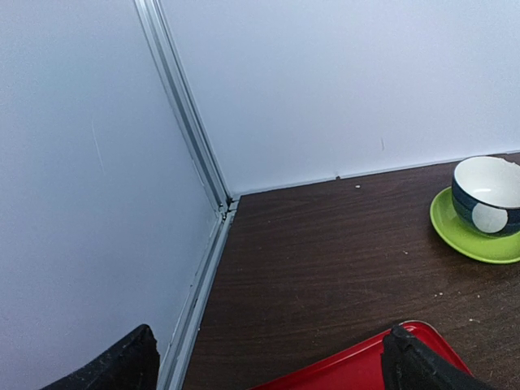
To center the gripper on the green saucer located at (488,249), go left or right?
right
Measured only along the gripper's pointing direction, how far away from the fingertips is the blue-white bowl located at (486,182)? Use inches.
7.9
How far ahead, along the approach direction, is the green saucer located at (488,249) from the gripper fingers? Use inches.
5.1
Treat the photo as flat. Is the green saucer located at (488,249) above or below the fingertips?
above
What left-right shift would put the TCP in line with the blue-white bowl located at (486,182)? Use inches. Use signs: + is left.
-11.0
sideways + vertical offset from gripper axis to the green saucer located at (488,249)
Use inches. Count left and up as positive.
-9.7, -2.2
